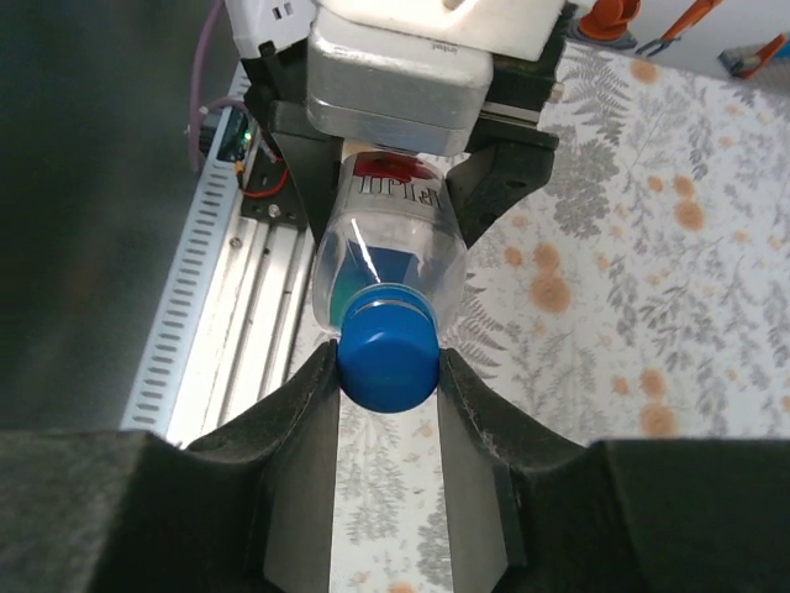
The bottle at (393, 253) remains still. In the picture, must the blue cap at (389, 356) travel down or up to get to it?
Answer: up
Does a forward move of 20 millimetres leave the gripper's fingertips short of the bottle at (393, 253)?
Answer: yes
